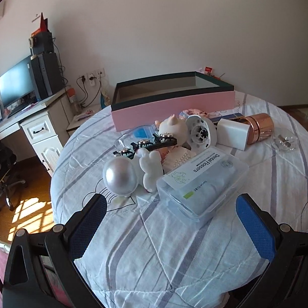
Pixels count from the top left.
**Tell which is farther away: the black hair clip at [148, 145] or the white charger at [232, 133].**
Probably the white charger.

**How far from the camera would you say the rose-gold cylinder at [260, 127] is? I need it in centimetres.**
Depth: 21.8 cm.

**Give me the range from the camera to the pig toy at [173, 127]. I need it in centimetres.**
The depth is 20.2 cm.

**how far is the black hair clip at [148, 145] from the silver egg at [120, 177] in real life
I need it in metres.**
Estimated: 0.053 m.

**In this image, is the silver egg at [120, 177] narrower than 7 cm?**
yep

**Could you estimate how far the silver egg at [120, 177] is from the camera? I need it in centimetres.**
I'd say 16.0 cm.

